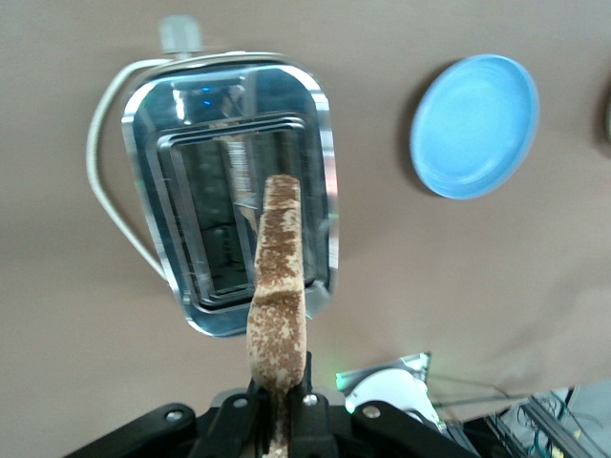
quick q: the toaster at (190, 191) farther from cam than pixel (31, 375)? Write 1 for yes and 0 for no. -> 0
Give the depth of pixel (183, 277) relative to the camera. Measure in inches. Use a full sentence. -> Measured from the camera, pixel (183, 277) is 12.3 inches away.
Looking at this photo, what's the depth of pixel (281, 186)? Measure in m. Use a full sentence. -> Seen from the camera, pixel (281, 186) lies at a depth of 0.206 meters.
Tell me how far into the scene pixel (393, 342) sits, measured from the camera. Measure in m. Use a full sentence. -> Pixel (393, 342) has a depth from the camera of 0.689 meters.
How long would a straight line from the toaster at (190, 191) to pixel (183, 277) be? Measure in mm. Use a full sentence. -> Between the toaster at (190, 191) and pixel (183, 277), the distance is 75 millimeters.
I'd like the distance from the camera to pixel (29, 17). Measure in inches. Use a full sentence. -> In this image, the depth of pixel (29, 17) is roughly 13.9 inches.
